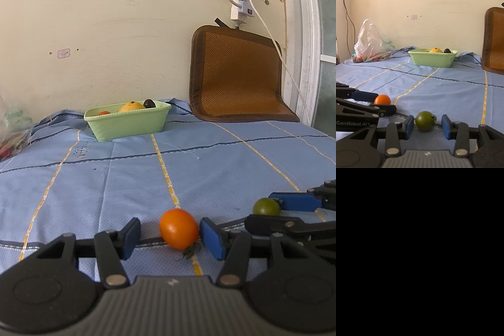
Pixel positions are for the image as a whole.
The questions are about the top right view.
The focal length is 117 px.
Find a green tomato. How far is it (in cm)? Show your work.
Location: (425, 121)
Opposite edges: (421, 131), (429, 111)
Size in the image = sqrt((429 - 421)^2 + (131 - 111)^2) = 22 px
True size ≈ 2.7 cm
Depth = focal length * true size / size in the image = 117 * 2.7 / 22 = 14.4 cm
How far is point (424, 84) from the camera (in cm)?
27.0
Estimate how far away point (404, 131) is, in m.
0.093
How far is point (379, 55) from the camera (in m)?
0.524
